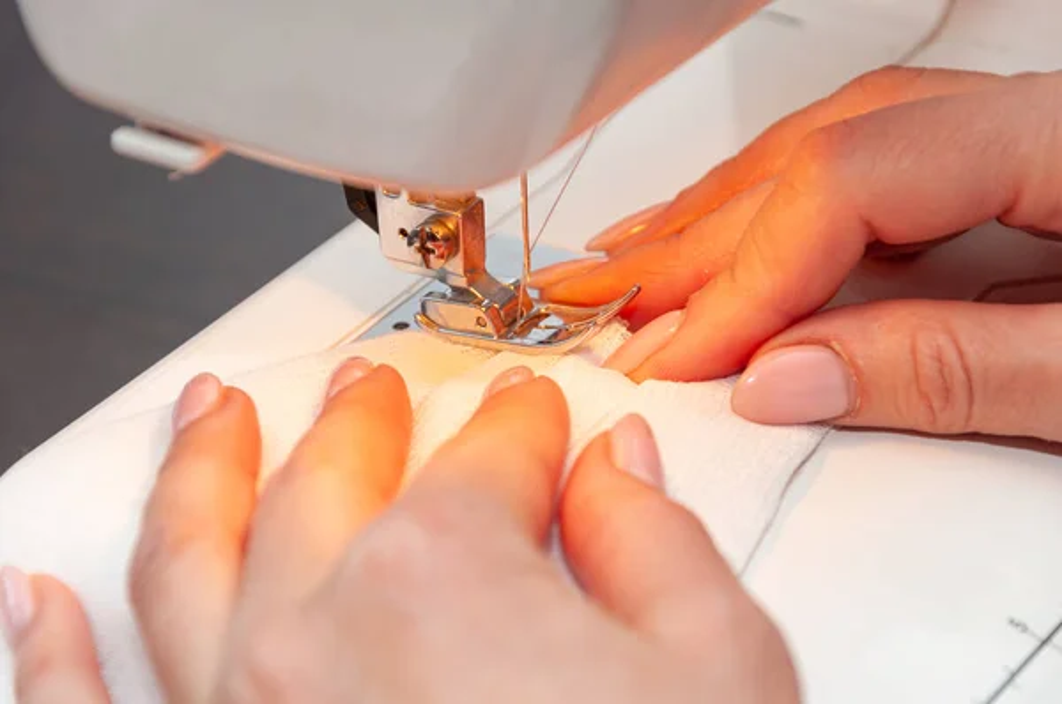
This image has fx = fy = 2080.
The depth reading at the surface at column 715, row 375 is 28 cm.
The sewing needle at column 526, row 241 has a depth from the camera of 28 cm.
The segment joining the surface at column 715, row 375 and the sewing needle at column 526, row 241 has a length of 3 cm.
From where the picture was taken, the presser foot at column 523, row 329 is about 29 cm away.
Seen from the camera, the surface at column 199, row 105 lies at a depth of 24 cm.
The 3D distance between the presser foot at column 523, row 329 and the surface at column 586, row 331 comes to 1 cm.
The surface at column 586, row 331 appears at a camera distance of 29 cm.
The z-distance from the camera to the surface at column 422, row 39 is 23 cm.
